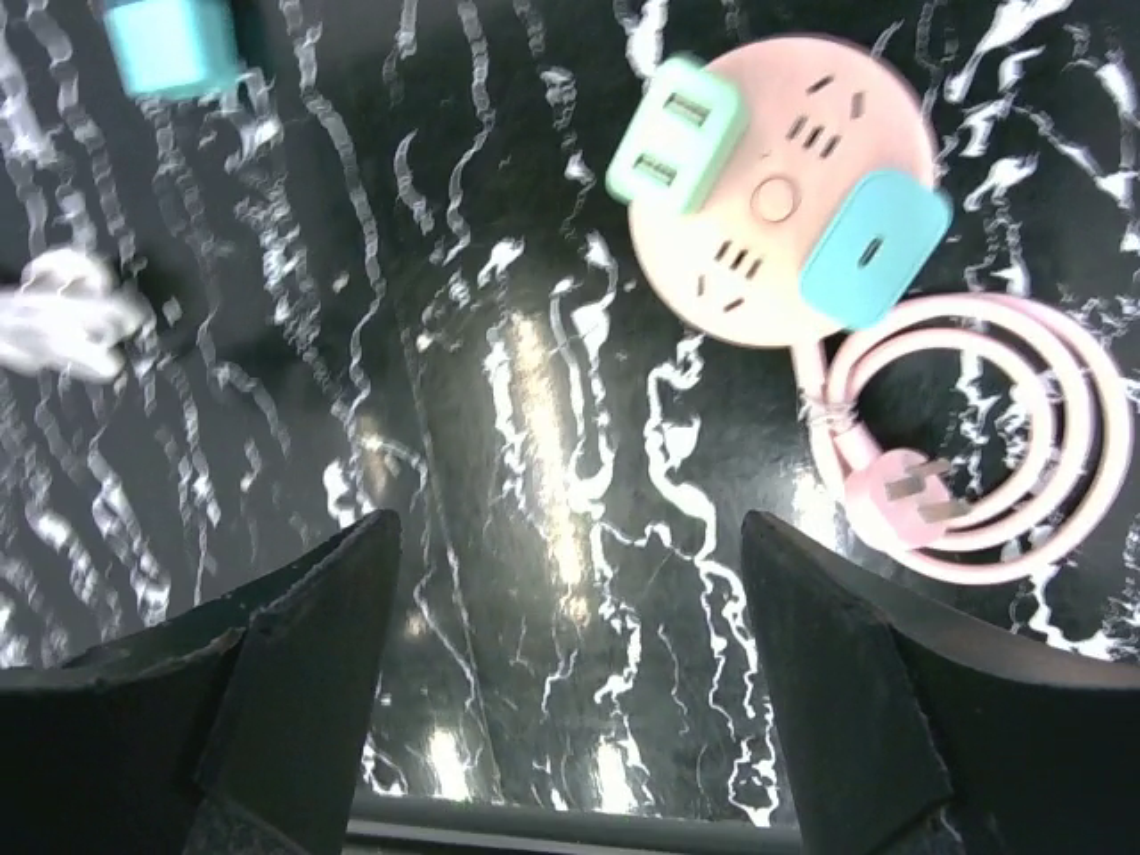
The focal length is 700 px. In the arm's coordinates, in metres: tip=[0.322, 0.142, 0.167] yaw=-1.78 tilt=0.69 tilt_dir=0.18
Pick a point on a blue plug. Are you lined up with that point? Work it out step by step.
Blue plug: pixel (175, 48)
Going straight down, the gripper lands at: (682, 396)
Gap right in the image ~ -0.208 m
Gap up in the image ~ 0.143 m
Image right, in the arm's axes = (cos(yaw), sin(yaw)) = (cos(-1.78), sin(-1.78)) = (-0.208, -0.978)
Image up, in the arm's axes = (-sin(yaw), cos(yaw)) = (0.978, -0.208)
Move = gap right * image right + gap up * image up = -0.208 * (-0.208, -0.978) + 0.143 * (0.978, -0.208) = (0.183, 0.174) m
Target = tip + move = (0.322, 0.142) + (0.183, 0.174) = (0.505, 0.316) m
Distance to move = sqrt(0.183**2 + 0.174**2) = 0.253 m
Lined up (within 0.02 m)? 0.253 >= 0.02, so no
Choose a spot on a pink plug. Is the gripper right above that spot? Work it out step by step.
Pink plug: pixel (900, 506)
Going straight down, the gripper lands at: (682, 396)
Gap right in the image ~ 0.084 m
Gap up in the image ~ -0.031 m
Image right, in the arm's axes = (cos(yaw), sin(yaw)) = (cos(-1.78), sin(-1.78)) = (-0.208, -0.978)
Image up, in the arm's axes = (-sin(yaw), cos(yaw)) = (0.978, -0.208)
Move = gap right * image right + gap up * image up = 0.084 * (-0.208, -0.978) + (-0.031) * (0.978, -0.208) = (-0.048, -0.076) m
Target = tip + move = (0.322, 0.142) + (-0.048, -0.076) = (0.274, 0.066) m
Distance to move = sqrt((-0.048)**2 + (-0.076)**2) = 0.090 m
Lined up (within 0.02 m)? 0.090 >= 0.02, so no
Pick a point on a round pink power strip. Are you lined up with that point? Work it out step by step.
Round pink power strip: pixel (838, 116)
Going straight down, the gripper lands at: (682, 396)
Gap right in the image ~ 0.052 m
Gap up in the image ~ 0.101 m
Image right, in the arm's axes = (cos(yaw), sin(yaw)) = (cos(-1.78), sin(-1.78)) = (-0.208, -0.978)
Image up, in the arm's axes = (-sin(yaw), cos(yaw)) = (0.978, -0.208)
Move = gap right * image right + gap up * image up = 0.052 * (-0.208, -0.978) + 0.101 * (0.978, -0.208) = (0.088, -0.072) m
Target = tip + move = (0.322, 0.142) + (0.088, -0.072) = (0.410, 0.070) m
Distance to move = sqrt(0.088**2 + (-0.072)**2) = 0.114 m
Lined up (within 0.02 m)? 0.114 >= 0.02, so no
